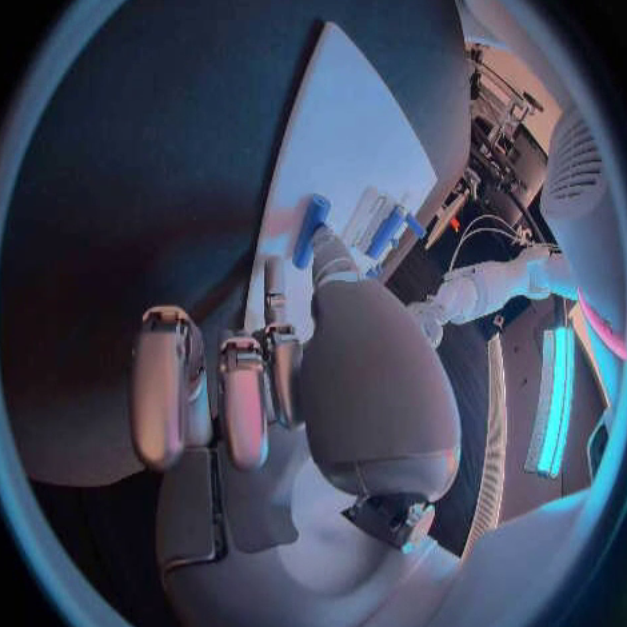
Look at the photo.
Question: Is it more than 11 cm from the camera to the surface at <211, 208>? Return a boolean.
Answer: false

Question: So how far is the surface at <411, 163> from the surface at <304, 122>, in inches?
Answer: around 7.1 in

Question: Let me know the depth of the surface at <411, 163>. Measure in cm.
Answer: around 17.9 cm

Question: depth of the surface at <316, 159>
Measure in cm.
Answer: around 10.0 cm

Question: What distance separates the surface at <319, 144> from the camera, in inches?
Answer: around 3.7 in

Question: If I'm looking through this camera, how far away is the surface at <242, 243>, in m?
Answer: around 0.107 m

